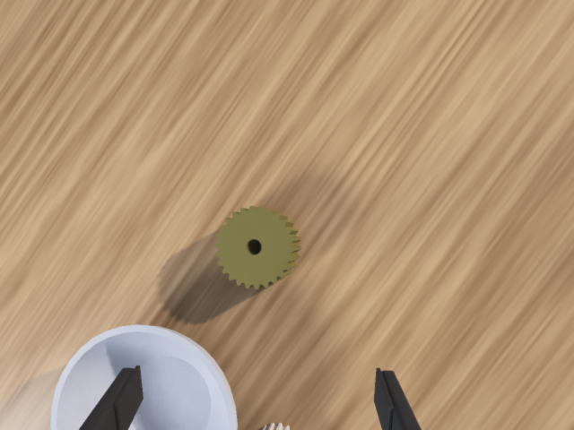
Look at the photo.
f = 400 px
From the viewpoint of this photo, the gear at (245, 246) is 18.3 cm away.
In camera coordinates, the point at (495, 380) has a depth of 18.0 cm.
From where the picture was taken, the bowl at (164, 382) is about 20.4 cm away.
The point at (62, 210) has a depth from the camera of 22.4 cm.
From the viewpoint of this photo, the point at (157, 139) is 21.6 cm away.
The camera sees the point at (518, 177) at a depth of 18.3 cm.
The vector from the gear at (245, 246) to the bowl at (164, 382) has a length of 8.5 cm.
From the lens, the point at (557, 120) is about 18.1 cm away.
